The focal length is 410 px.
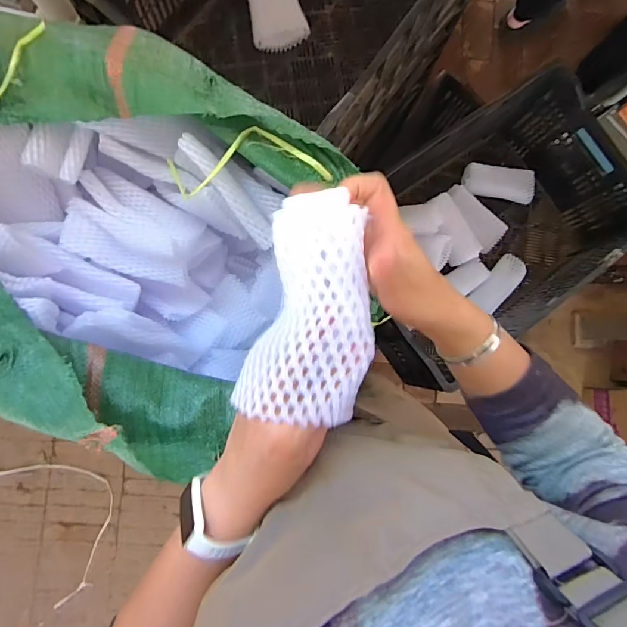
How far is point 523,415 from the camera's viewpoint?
327 mm

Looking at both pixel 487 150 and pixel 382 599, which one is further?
pixel 487 150

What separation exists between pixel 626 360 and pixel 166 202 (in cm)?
160.4

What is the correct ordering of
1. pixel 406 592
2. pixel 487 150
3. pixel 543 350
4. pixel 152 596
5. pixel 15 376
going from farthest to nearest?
1. pixel 543 350
2. pixel 487 150
3. pixel 15 376
4. pixel 152 596
5. pixel 406 592

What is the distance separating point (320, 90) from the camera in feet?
2.440

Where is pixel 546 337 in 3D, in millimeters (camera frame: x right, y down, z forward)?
(839, 87, 1461)

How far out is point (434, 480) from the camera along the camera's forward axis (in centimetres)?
25.1

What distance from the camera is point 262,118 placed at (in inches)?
16.17

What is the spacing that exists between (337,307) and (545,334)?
1463mm

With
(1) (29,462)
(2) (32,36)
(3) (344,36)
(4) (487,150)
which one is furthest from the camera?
(1) (29,462)

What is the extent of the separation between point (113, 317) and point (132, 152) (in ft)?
0.651

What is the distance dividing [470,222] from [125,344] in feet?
2.460

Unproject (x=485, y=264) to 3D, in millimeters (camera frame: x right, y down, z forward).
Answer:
(393, -111, 926)

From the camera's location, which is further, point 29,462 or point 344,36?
point 29,462

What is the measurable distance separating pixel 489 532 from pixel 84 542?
148.4cm

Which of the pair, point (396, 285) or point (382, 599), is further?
point (396, 285)

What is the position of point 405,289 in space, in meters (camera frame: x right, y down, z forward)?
(0.060, -0.015, 0.266)

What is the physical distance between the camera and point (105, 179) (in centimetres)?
51.0

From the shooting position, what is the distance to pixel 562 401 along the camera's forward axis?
323 millimetres

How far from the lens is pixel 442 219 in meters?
0.854

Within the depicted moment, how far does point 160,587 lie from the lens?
0.304m

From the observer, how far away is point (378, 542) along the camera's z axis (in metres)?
0.220

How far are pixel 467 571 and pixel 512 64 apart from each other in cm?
189.5
